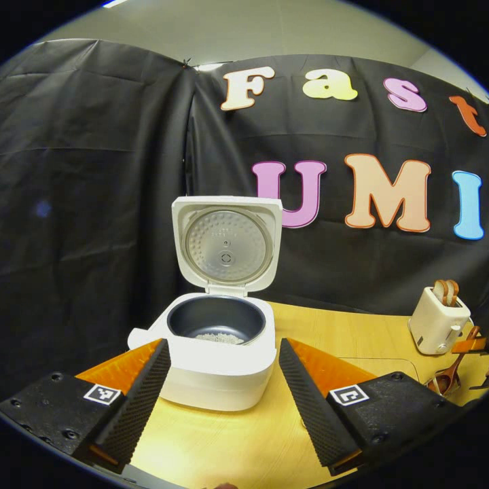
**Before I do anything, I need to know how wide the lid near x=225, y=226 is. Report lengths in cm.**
I'd estimate 22.8 cm.

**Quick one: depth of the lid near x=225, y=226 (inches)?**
It's roughly 17.6 in from the lens.

